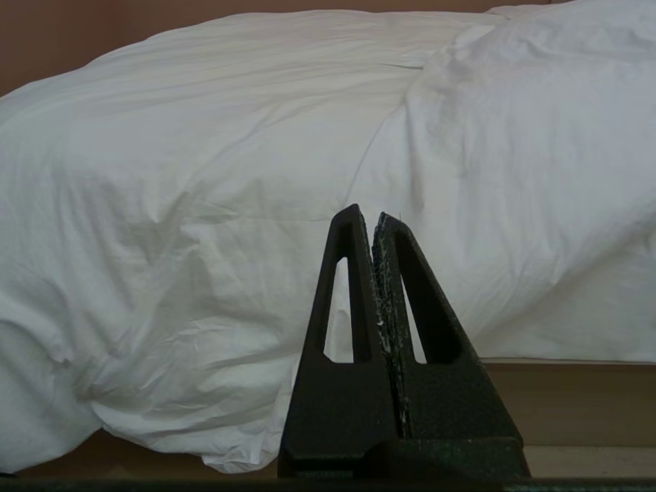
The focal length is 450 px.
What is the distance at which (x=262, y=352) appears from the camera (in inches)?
20.35

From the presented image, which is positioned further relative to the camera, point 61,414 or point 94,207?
point 61,414

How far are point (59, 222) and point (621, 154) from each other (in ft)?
2.071

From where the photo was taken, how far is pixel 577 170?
1.516ft

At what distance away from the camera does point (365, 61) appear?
0.887 meters

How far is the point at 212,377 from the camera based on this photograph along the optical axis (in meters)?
0.528

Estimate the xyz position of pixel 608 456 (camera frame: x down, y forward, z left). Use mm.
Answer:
(360, 741, -480)

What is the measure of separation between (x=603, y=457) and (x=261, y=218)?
70.8cm

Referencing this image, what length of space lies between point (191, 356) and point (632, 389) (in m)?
0.629

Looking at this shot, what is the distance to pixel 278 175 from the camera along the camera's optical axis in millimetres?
516

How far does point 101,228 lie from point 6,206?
0.370 feet

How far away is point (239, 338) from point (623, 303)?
1.562ft

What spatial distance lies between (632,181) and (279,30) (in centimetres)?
106.7

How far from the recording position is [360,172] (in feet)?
1.677

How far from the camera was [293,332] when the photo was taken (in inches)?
20.00

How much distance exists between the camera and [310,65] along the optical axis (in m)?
0.824

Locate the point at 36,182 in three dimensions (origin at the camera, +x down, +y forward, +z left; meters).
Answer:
(-0.074, 0.528, 0.342)

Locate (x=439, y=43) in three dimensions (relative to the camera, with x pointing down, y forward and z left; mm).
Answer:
(-475, 1038, -263)

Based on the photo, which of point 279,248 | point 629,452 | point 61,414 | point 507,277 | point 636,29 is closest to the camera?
point 507,277

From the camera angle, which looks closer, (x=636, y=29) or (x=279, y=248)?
(x=279, y=248)

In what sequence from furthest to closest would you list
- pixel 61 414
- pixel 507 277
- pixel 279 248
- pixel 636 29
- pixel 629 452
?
pixel 629 452, pixel 636 29, pixel 61 414, pixel 279 248, pixel 507 277

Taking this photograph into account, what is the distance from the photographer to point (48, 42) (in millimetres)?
1878
